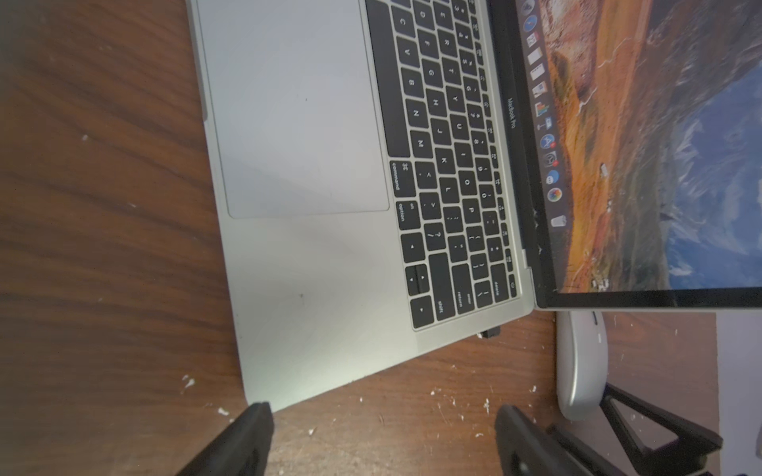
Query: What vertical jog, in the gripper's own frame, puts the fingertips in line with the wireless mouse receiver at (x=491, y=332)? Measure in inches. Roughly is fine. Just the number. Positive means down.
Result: 3
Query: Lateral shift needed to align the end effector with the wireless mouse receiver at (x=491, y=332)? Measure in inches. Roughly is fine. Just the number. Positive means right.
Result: 4
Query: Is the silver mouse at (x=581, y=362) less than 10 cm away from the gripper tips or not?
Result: No.
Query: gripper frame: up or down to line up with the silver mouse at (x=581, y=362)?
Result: down
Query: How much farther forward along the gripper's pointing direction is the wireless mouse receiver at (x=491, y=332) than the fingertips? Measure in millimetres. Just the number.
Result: 106
